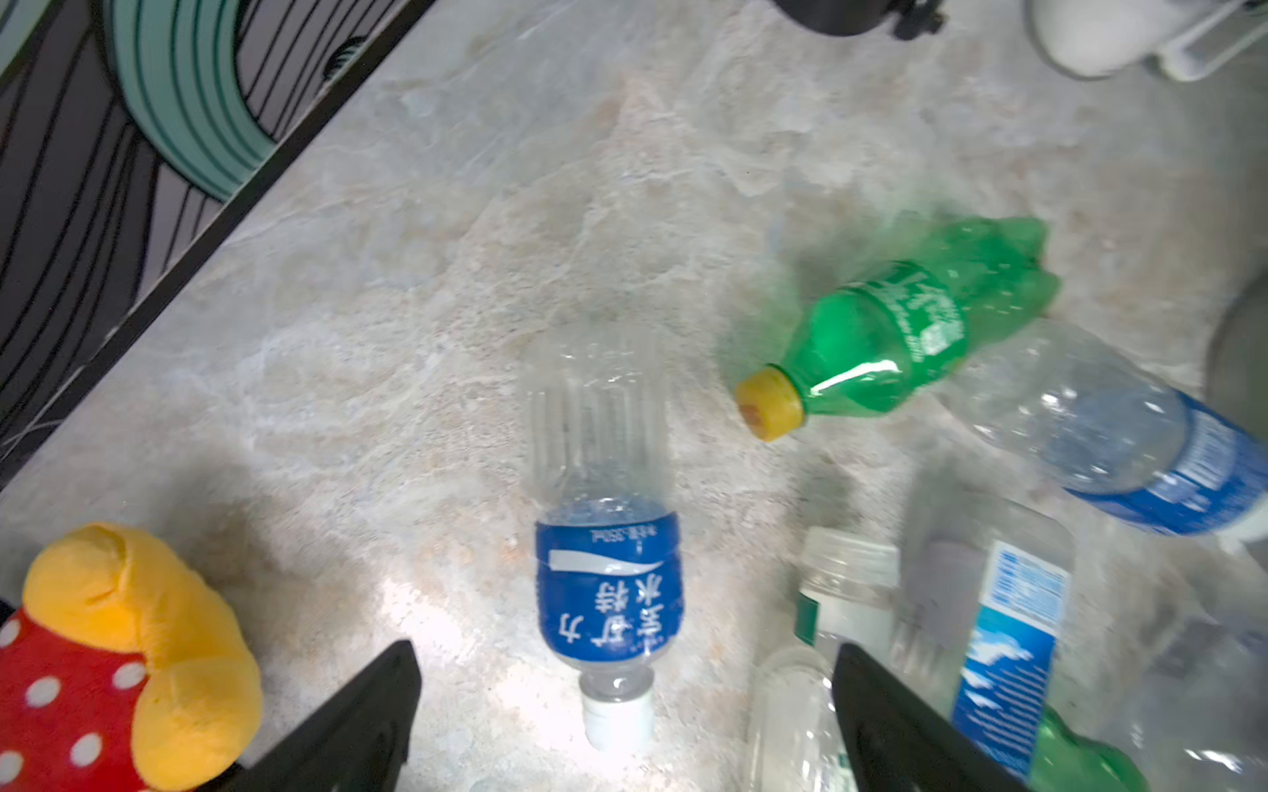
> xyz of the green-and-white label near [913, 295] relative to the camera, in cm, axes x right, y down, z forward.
(12.5, -4.5, 19.3)
